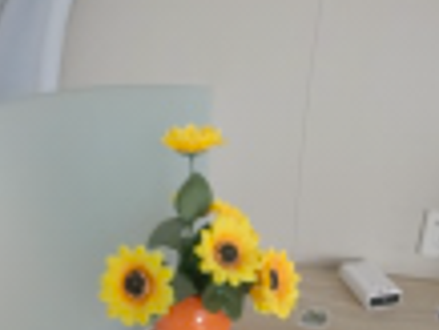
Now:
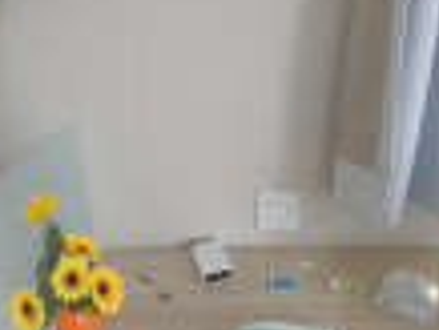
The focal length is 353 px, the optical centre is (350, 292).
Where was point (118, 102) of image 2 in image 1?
[277, 72]
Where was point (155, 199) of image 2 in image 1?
[301, 201]
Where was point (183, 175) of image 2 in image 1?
[344, 176]
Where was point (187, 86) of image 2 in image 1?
[368, 73]
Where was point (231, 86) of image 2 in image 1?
[419, 85]
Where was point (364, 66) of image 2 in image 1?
out of view
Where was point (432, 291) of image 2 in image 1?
out of view
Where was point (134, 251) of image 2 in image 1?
hidden
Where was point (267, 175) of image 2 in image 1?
out of view
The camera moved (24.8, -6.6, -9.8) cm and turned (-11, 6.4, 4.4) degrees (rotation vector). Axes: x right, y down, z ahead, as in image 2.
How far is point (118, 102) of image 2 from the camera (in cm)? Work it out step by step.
Match in image 1: (277, 72)
Lens distortion: too large to triangulate
Depth ~ 49.1 cm
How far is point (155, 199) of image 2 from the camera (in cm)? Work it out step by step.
Match in image 1: (301, 201)
Lens distortion: too large to triangulate
Depth ~ 65.1 cm
